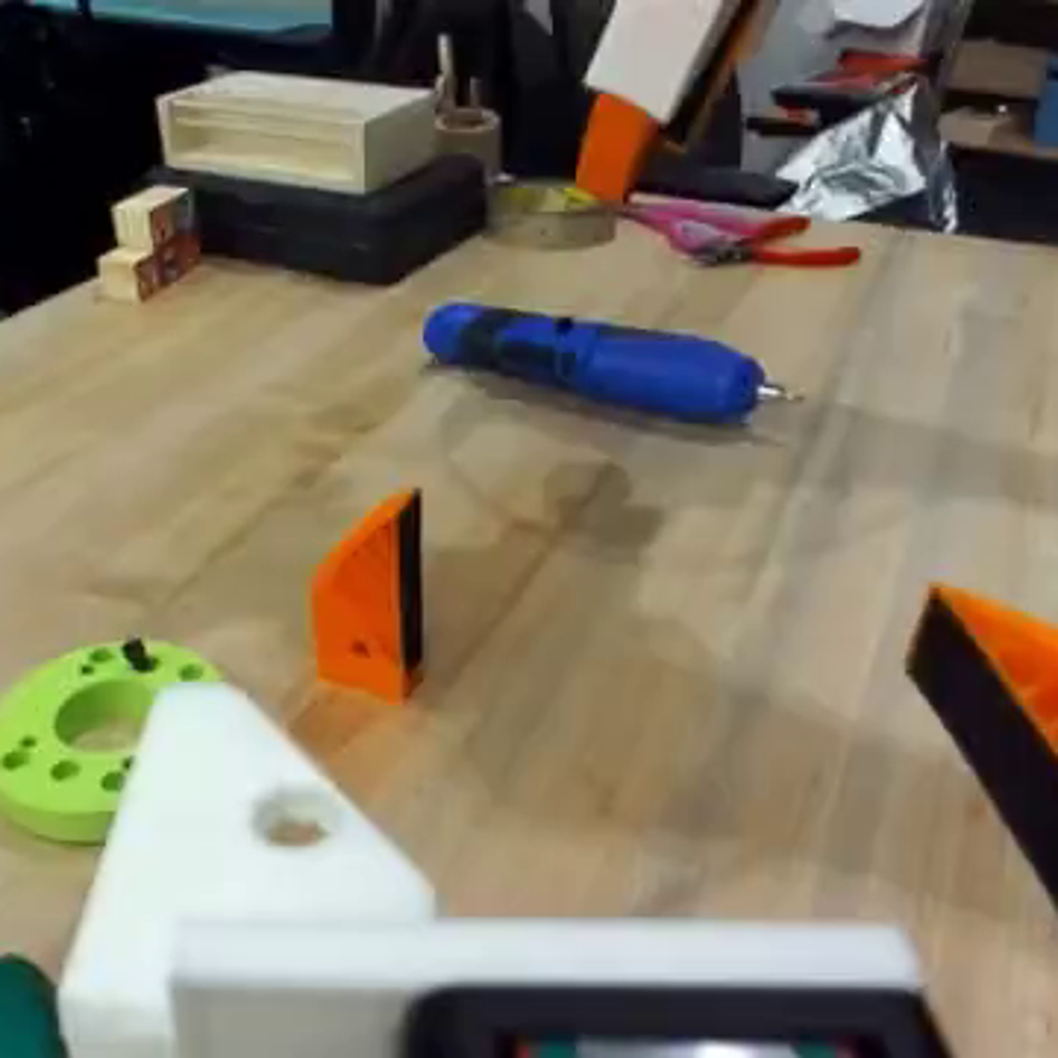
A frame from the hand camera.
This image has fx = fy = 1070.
(1) What would you say the width of the screwdriver at (x=659, y=371) is? Round it.
Solution: About 0.04 m
(2) So how far away from us is the screwdriver at (x=659, y=371) in this picture? Round it.
Solution: About 0.59 m
(3) How long does the screwdriver at (x=659, y=371) measure from end to end? Round it.
Solution: About 0.22 m
